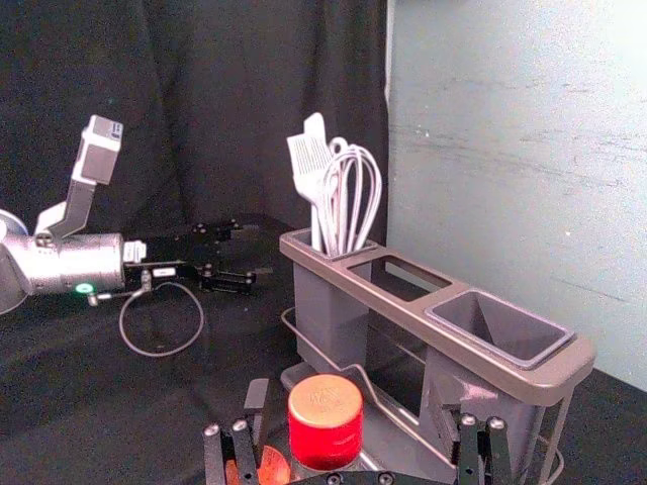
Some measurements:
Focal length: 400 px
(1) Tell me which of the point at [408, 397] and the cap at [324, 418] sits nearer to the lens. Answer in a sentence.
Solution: In this photo, of the point at [408, 397] and the cap at [324, 418], the one closer to the camera is the cap at [324, 418].
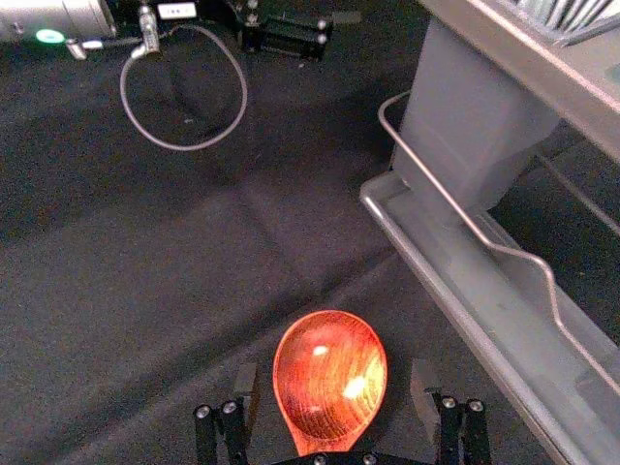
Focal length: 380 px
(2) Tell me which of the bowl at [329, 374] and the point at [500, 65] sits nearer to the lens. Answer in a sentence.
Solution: In this photo, of the bowl at [329, 374] and the point at [500, 65], the one closer to the camera is the point at [500, 65].
